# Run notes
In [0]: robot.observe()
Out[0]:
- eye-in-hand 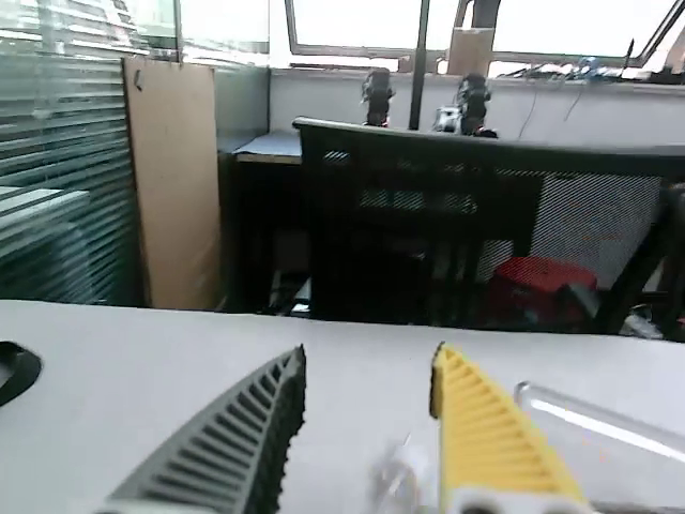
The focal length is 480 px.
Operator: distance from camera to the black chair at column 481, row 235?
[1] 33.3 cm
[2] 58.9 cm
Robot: 2
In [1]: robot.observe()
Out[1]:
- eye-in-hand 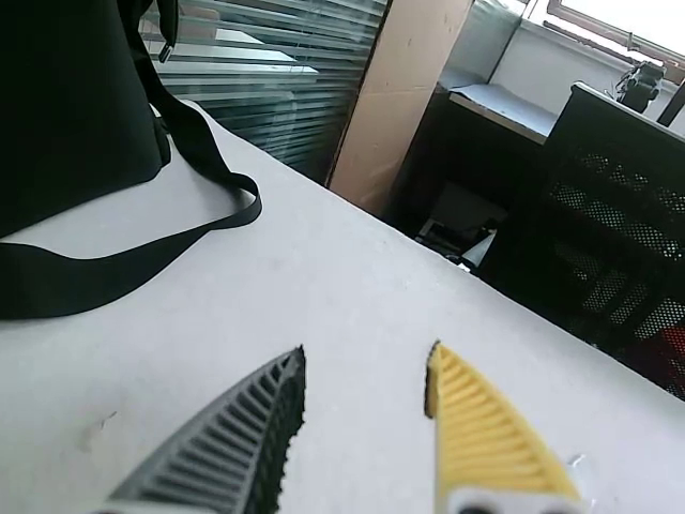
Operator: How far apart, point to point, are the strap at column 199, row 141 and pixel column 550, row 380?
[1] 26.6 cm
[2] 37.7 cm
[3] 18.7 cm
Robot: 2
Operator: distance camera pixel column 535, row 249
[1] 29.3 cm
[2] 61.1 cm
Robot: 2
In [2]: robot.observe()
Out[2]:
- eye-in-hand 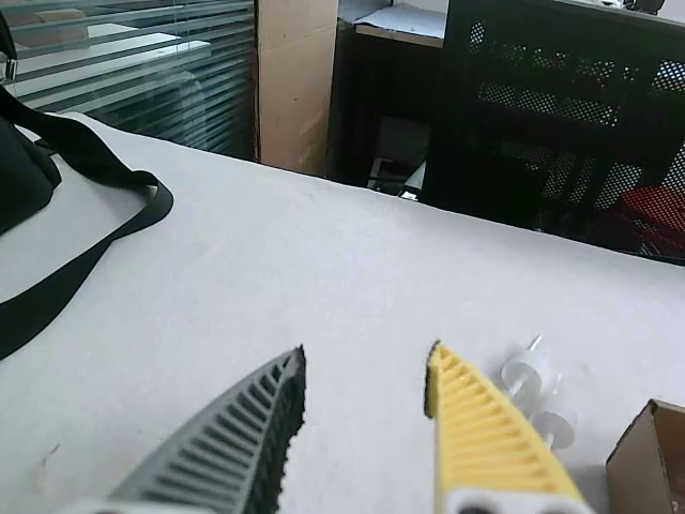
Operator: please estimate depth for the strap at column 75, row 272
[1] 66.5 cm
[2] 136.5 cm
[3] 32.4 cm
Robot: 3
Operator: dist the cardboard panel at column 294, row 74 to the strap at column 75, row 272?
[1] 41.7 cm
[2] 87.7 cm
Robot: 2
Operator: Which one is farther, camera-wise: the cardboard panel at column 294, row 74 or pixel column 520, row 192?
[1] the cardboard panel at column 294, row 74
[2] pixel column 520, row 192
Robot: 1
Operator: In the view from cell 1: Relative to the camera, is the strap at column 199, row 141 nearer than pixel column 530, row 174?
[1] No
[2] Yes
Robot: 2
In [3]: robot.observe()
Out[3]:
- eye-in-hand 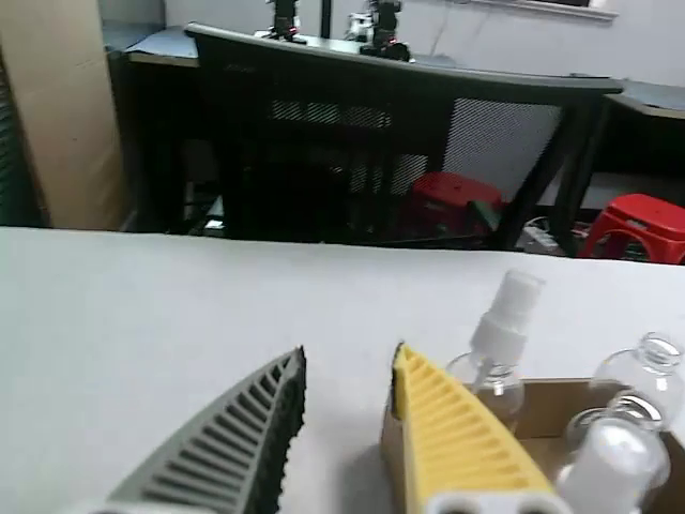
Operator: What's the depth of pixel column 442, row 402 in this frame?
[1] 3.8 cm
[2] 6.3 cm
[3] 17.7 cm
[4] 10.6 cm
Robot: 4
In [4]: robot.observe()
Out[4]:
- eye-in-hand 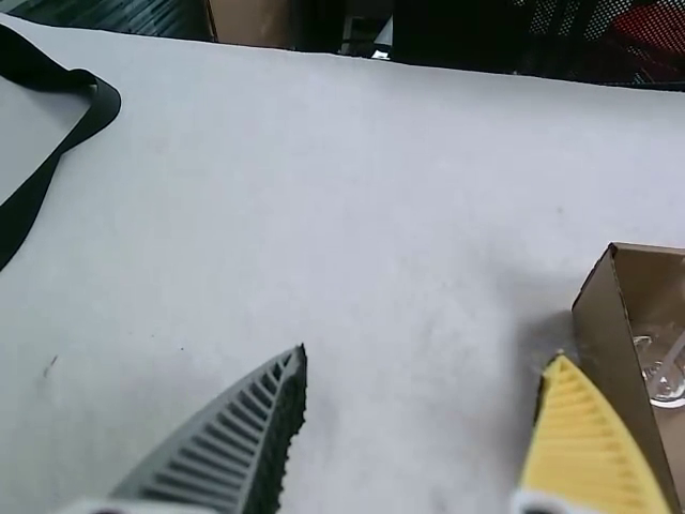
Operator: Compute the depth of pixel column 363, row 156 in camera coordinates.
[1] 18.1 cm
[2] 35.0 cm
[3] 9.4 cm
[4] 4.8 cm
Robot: 2
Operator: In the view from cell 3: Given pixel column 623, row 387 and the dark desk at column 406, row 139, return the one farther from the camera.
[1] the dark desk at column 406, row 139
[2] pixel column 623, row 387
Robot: 1
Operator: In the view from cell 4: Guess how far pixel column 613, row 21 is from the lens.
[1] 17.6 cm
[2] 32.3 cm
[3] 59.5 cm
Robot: 3
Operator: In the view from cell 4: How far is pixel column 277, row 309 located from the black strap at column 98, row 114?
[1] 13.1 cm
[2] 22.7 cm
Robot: 2
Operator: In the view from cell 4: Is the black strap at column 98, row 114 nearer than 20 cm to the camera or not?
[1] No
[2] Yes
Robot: 1
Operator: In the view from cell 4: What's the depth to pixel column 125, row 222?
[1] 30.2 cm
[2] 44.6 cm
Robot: 1
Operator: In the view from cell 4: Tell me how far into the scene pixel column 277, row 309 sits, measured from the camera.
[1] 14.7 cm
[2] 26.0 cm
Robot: 2
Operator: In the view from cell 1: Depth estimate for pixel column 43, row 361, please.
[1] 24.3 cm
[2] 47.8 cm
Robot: 1
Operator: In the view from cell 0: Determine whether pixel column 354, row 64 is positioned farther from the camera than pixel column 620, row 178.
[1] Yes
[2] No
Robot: 1
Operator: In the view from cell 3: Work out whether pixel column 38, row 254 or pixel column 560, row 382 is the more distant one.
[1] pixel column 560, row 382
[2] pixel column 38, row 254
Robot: 2
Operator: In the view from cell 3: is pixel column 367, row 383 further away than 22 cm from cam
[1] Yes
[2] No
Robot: 1
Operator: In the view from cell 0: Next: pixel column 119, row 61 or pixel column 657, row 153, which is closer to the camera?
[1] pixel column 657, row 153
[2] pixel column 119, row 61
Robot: 1
